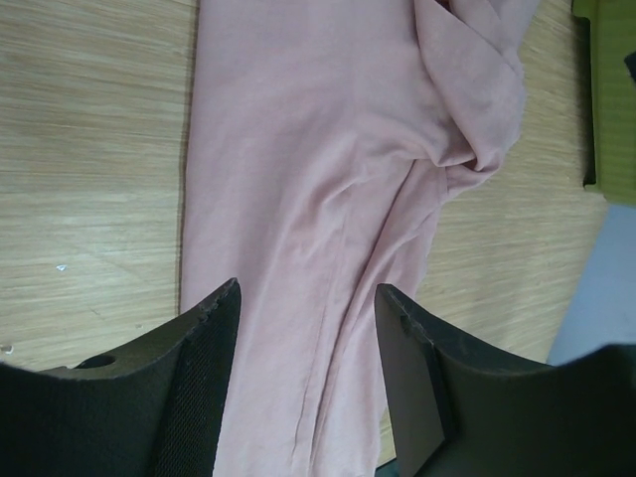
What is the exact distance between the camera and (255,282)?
0.890 feet

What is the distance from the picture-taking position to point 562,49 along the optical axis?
39.4 centimetres

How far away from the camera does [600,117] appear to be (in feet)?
1.419

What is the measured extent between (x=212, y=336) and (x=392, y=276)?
265 mm

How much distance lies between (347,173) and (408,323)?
0.189 m

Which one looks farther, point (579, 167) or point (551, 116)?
point (579, 167)

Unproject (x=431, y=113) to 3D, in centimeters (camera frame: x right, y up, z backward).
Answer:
(8.8, 9.9, -30.3)

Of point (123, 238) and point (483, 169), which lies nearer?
point (123, 238)

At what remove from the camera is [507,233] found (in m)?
0.464

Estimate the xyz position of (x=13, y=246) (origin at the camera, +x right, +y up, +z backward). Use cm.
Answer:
(-15.2, -0.3, -19.2)

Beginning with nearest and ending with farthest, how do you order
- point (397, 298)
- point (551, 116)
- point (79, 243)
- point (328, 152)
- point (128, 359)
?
1. point (128, 359)
2. point (397, 298)
3. point (79, 243)
4. point (328, 152)
5. point (551, 116)

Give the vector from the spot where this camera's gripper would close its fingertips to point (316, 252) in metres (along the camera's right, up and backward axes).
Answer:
(0.002, 0.009, -0.148)

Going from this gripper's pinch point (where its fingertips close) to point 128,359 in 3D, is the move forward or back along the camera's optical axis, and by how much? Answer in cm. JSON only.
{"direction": "back", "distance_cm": 7.5}

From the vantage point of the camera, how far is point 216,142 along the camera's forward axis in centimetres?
22.7

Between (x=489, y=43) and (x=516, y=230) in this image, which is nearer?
(x=489, y=43)

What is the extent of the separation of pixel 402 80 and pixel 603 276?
0.596 m

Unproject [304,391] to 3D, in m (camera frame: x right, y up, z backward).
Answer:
(-0.013, -0.134, -0.347)

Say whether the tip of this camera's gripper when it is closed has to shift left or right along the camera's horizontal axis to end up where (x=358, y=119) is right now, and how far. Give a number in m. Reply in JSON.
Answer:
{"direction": "right", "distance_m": 0.030}

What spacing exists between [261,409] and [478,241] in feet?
0.944

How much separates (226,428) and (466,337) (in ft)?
0.910

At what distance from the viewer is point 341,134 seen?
0.265m

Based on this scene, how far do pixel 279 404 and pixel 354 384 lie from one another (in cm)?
8.2

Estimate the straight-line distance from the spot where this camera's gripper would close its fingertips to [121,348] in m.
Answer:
0.077

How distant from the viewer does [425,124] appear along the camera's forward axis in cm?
30.0

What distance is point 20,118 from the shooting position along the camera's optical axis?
0.578ft

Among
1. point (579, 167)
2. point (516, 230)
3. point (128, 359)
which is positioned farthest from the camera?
point (579, 167)

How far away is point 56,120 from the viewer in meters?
0.184
